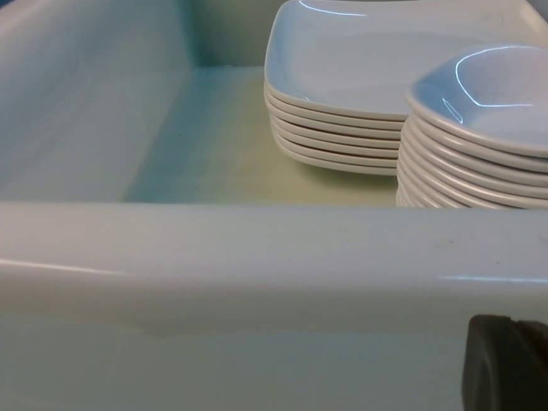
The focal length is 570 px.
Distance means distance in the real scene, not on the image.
### For the log: distance between point (326, 173) and point (246, 29)? Roughly is fine. Say it as you would aloud.
Nine inches

### Does the camera see point (5, 149) from a shorter distance than point (192, 55)? Yes or no?
Yes

### Let me know the depth of point (425, 33). Roughly is fine. Say it as you would aloud.
Twenty inches

